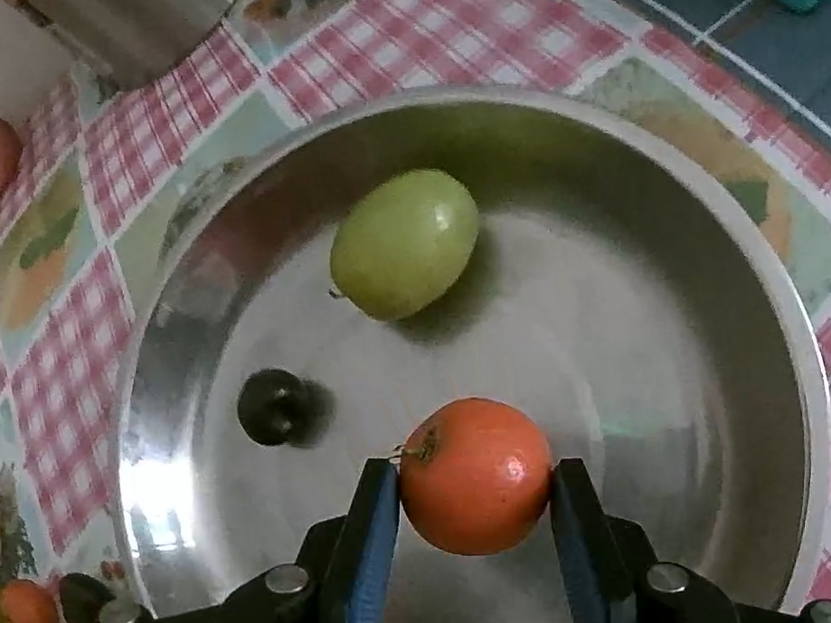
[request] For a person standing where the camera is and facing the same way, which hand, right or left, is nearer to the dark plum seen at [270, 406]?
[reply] left
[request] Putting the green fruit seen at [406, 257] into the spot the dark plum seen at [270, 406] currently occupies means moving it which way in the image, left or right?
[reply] left
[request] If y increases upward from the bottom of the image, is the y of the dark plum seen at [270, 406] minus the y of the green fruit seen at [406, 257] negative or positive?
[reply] negative
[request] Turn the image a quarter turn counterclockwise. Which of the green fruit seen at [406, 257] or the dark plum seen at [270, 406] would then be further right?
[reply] the dark plum
